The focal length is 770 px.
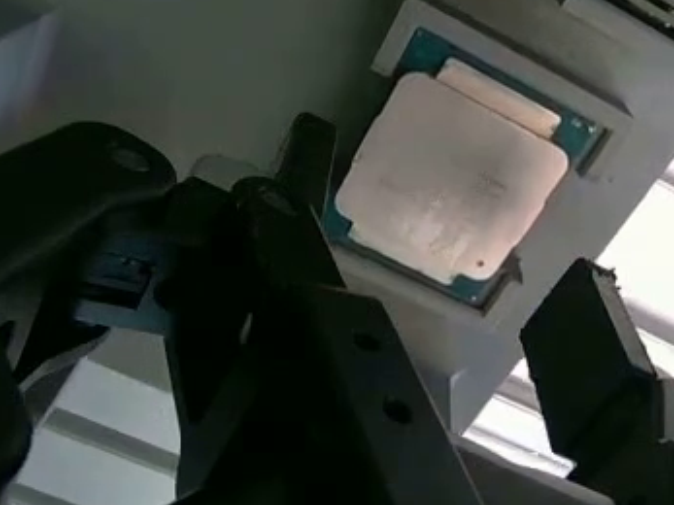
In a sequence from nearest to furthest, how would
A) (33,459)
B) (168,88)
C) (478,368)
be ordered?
(168,88)
(478,368)
(33,459)

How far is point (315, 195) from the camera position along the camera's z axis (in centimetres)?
12.5

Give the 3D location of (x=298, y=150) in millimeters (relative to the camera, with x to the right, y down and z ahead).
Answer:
(-7, -18, 138)

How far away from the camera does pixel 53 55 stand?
7.22 inches

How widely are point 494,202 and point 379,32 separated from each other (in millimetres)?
46

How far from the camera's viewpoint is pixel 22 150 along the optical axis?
0.324 ft

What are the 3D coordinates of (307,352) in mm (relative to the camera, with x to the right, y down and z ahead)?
(-3, 11, 84)

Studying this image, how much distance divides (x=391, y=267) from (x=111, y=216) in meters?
0.100

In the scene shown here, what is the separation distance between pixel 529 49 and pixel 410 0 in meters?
0.031

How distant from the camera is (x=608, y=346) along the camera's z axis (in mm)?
125

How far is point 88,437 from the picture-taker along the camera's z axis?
0.251 metres

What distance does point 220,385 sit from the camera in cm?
10.2

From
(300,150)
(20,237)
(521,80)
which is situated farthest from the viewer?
(521,80)

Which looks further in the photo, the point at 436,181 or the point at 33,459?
the point at 33,459

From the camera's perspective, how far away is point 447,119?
165mm

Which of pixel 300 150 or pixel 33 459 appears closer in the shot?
pixel 300 150

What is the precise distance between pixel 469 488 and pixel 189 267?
0.052 meters

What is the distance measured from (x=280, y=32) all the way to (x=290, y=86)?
0.013 metres

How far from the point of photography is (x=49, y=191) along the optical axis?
0.094 m

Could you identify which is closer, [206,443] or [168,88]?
[206,443]

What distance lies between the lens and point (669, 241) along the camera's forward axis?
0.644 ft

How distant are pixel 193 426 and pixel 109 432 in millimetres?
159

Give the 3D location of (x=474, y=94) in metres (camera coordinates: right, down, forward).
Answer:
(0.030, -0.034, 0.164)
